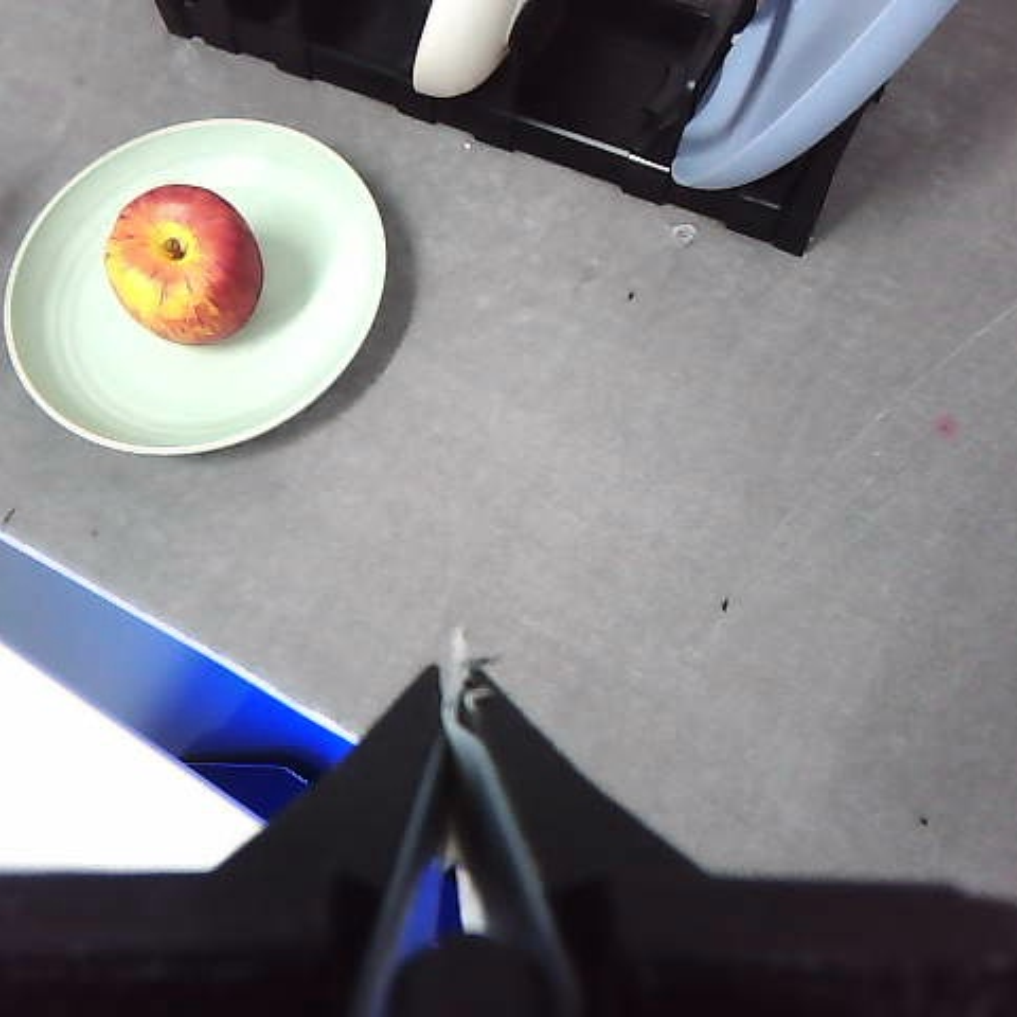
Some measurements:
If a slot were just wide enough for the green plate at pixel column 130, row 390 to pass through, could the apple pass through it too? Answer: yes
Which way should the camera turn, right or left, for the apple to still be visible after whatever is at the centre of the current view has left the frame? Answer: left
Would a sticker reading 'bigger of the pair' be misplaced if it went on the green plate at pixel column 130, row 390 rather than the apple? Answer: no
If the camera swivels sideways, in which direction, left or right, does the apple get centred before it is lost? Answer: left
